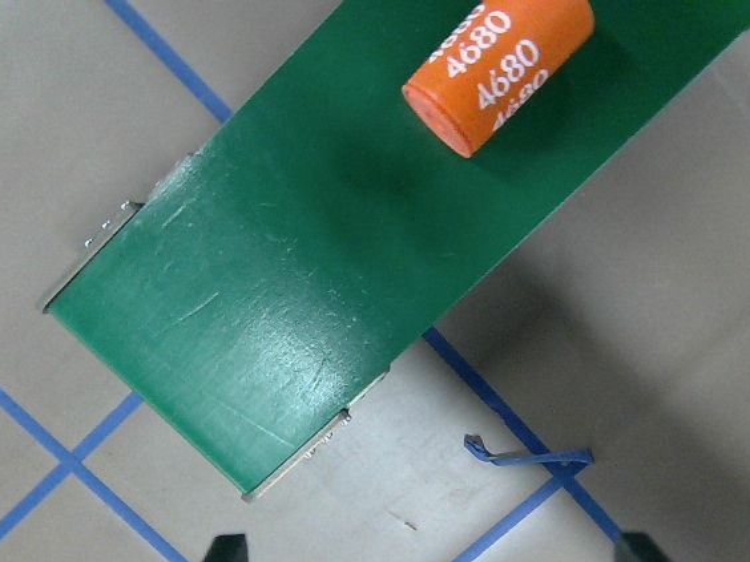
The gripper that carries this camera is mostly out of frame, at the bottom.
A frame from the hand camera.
From the end effector fingertips to the orange cylinder at (508, 45) it is 8 inches.
